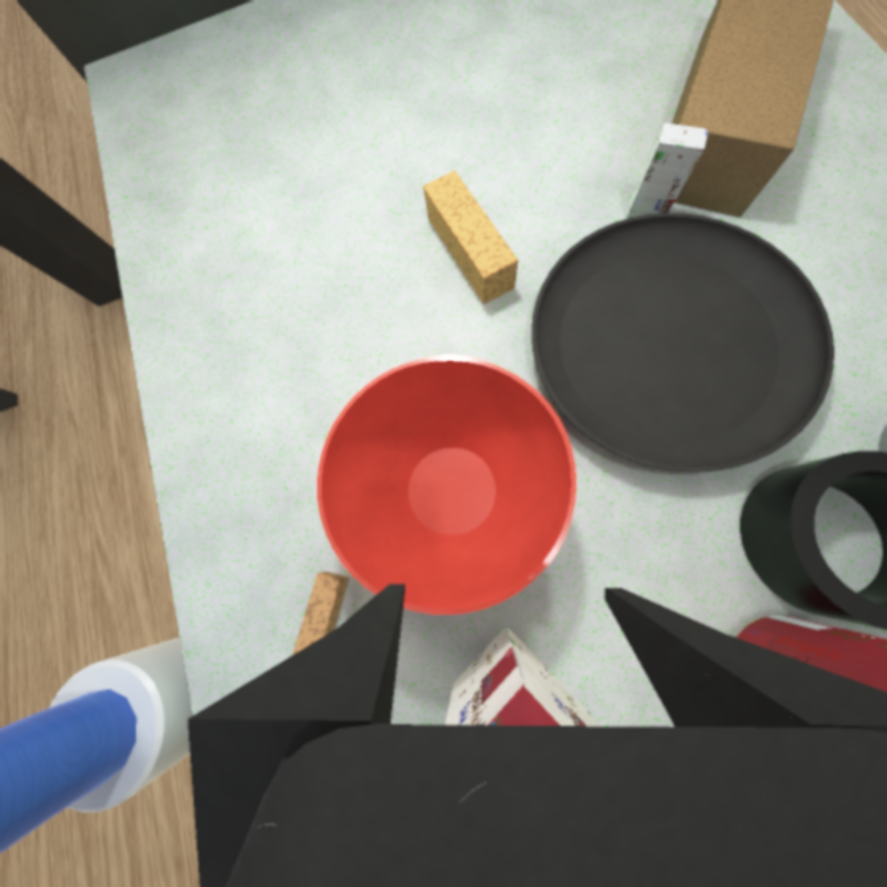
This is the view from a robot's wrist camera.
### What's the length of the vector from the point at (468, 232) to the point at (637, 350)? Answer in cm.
16.3

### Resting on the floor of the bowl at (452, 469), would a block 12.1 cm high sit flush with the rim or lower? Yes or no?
No.

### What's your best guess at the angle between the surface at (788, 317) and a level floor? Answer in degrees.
25

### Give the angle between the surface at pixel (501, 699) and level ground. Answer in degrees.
89

